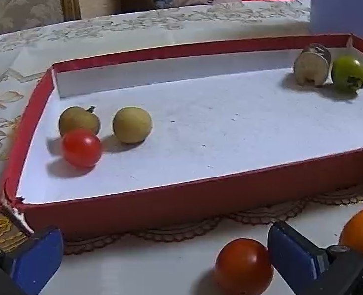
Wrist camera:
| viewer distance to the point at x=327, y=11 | 0.441 metres. |
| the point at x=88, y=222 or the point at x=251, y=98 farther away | The point at x=251, y=98. |
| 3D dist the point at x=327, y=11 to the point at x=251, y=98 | 0.232 metres. |
